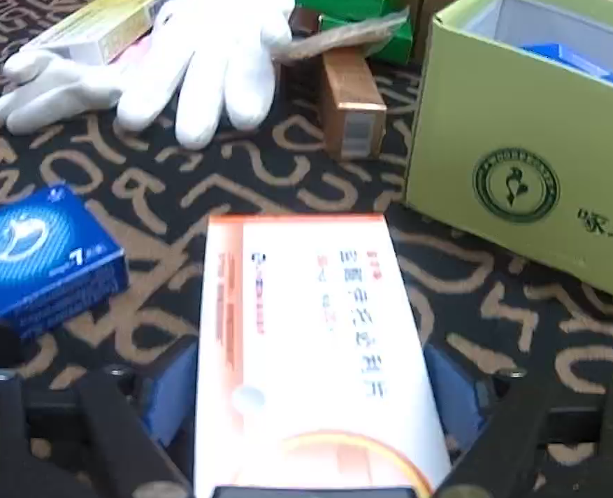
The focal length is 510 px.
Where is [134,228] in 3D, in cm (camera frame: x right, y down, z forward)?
(-7.2, -0.8, 20.9)

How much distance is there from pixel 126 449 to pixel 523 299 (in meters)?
0.170

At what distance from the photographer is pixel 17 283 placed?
0.509 ft

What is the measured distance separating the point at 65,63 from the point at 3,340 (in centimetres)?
17.6

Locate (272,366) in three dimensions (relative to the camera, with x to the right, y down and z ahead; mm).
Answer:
(-9, 30, 130)

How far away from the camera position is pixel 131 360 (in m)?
0.163

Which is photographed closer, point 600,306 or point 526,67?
point 526,67

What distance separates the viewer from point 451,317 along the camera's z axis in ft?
0.613

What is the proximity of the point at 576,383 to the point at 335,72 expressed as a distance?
7.52 inches

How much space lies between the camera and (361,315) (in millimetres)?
143

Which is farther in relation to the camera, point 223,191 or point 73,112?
point 73,112

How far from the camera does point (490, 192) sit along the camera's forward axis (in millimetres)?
202

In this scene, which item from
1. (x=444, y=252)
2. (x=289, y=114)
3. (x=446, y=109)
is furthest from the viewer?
(x=289, y=114)

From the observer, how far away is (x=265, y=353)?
0.436 feet

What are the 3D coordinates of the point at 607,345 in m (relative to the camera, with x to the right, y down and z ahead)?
(0.119, 0.039, 0.178)

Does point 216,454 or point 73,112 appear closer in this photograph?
point 216,454

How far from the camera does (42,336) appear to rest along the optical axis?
0.165 meters

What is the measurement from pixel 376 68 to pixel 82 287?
256 millimetres

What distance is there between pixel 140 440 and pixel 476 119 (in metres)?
0.165

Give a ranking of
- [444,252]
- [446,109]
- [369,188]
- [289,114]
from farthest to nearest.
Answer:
[289,114], [369,188], [444,252], [446,109]

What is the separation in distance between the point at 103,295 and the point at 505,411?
0.143m

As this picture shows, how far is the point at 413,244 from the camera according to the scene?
214 millimetres

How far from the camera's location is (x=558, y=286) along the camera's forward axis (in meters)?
0.201
